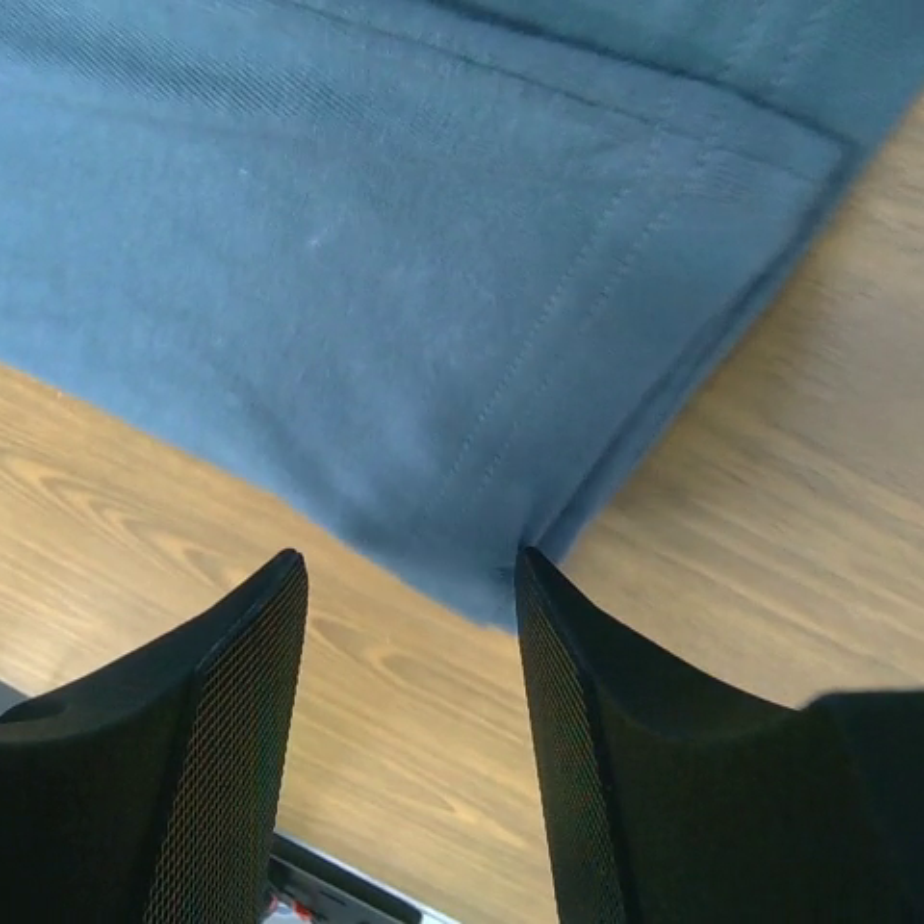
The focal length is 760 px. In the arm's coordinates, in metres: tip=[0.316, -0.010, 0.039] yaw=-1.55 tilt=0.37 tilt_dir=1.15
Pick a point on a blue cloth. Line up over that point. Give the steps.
Blue cloth: at (407, 258)
Going straight down, the gripper lands at: (439, 504)
Error right in the image ≈ -0.006 m
Error up in the image ≈ 0.054 m
Image right, in the arm's axes = (cos(yaw), sin(yaw)) = (cos(-1.55), sin(-1.55)) = (0.021, -1.000)
Image up, in the arm's axes = (-sin(yaw), cos(yaw)) = (1.000, 0.021)
Move = error right * image right + error up * image up = -0.006 * (0.021, -1.000) + 0.054 * (1.000, 0.021) = (0.054, 0.007) m
Target = tip + move = (0.316, -0.010) + (0.054, 0.007) = (0.370, -0.003) m
Distance to move = sqrt(0.054^2 + 0.007^2) = 0.054 m
Lined up before the move (within 0.02 m)? 0.054 >= 0.02, so no
